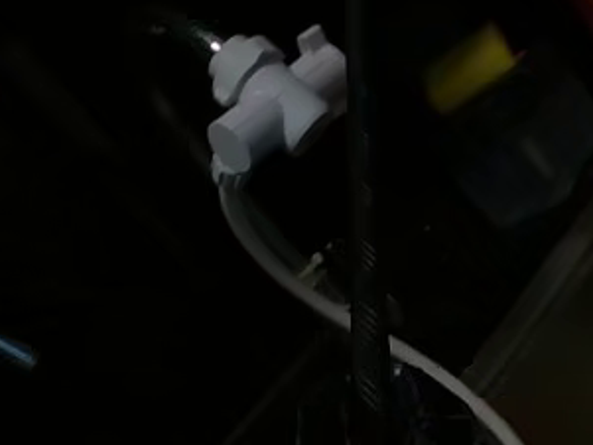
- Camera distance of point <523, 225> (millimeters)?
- Somewhere near 683 mm.
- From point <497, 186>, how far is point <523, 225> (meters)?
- Around 0.041 m, point to point.
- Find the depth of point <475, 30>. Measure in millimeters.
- It's about 689 mm away.
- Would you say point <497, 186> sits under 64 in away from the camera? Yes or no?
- Yes
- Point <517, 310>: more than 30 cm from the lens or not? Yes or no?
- Yes
